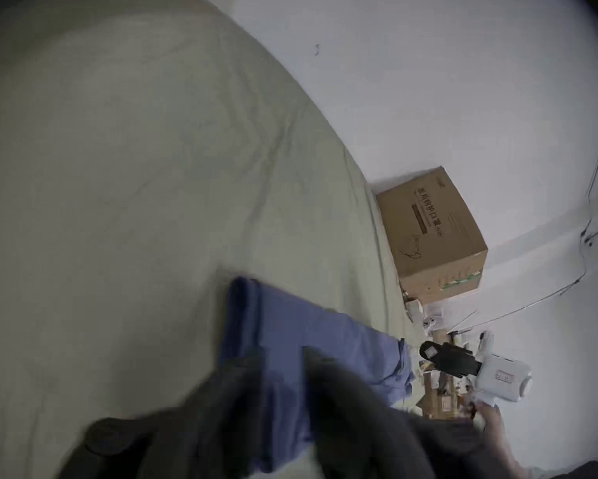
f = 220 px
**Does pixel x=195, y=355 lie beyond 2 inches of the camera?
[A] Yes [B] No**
[A]

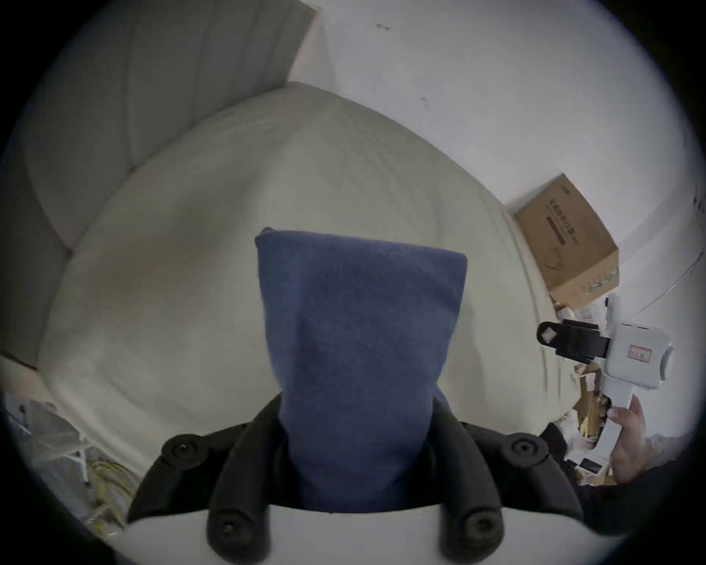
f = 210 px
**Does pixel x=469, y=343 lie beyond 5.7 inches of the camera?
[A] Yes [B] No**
[A]

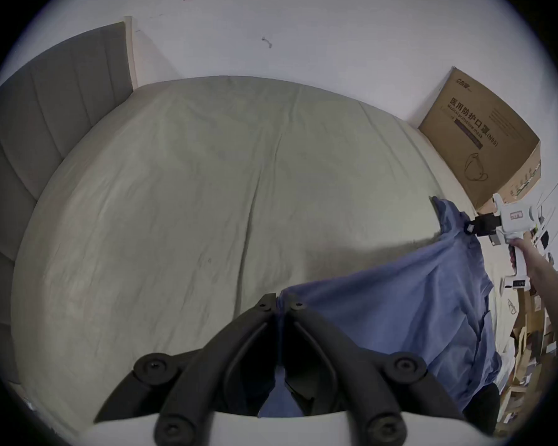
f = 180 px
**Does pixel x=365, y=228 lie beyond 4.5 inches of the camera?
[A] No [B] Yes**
[B]

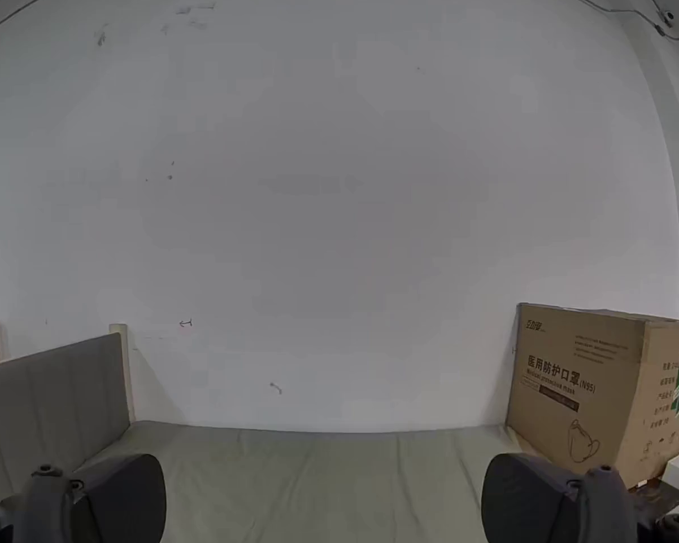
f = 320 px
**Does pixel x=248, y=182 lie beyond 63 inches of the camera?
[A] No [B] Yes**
[A]

